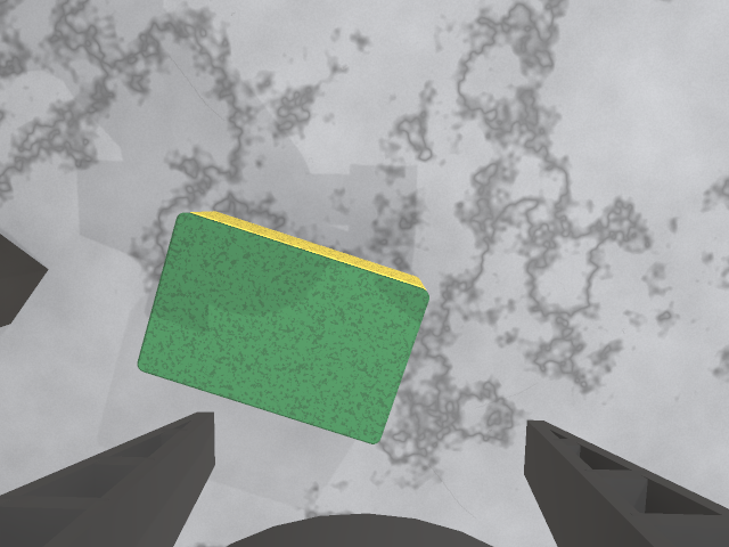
Answer this for the image: the spot at pixel (525, 198) closer to the camera than the sponge located at (283, 324)?
=> no
What's the straight distance from the sponge located at (283, 324) over to the spot at pixel (525, 198) (cm)? Number only.
=> 11.7
Less than 10 centimeters from the camera: is that where the spot at pixel (308, 14) is?
=> no
Give me the depth of the spot at pixel (702, 434). Give it in cm. Number only.
=> 23.6
How far do you reckon the spot at pixel (702, 434) is from the spot at pixel (308, 14) (cm)? Number only.
=> 25.5
What's the z-distance of the spot at pixel (319, 5) from the camera (cm)? Number only.
=> 21.4
I'd like the distance from the camera to the spot at pixel (678, 199). Give it in cm. Number only.
=> 22.2
